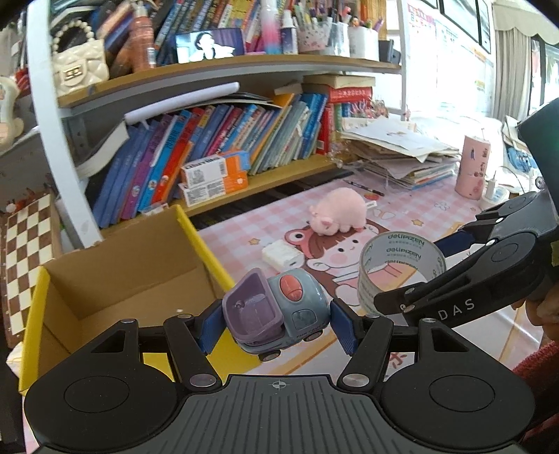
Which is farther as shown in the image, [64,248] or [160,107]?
[64,248]

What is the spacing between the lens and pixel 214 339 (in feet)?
0.38

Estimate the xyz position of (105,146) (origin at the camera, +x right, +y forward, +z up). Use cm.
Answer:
(-31.5, 36.8, 16.9)

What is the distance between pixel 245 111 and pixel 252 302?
52.0 centimetres

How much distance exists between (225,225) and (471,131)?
1773 millimetres

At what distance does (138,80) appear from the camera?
0.33m

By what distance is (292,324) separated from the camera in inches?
4.99

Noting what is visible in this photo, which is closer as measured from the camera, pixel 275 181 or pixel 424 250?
pixel 424 250

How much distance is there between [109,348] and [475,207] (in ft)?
2.37

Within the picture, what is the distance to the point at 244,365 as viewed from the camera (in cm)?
25.4

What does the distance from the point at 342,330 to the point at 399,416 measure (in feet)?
0.23

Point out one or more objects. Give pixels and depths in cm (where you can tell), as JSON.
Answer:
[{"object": "tape roll", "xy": [401, 266]}, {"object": "pink cup", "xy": [473, 167], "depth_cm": 51.0}, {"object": "grey-blue toy truck", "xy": [280, 308], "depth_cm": 12.6}, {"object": "chessboard", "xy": [25, 258]}, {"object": "yellow cardboard box", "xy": [196, 237], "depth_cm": 27.6}]

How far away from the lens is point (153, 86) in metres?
0.43

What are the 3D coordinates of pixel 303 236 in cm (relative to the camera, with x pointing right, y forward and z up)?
(4.1, 47.0, 0.8)

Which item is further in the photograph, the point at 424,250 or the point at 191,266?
the point at 191,266

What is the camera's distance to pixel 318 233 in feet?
1.55

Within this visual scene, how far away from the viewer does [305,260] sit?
415 millimetres

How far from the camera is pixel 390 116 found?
760 mm
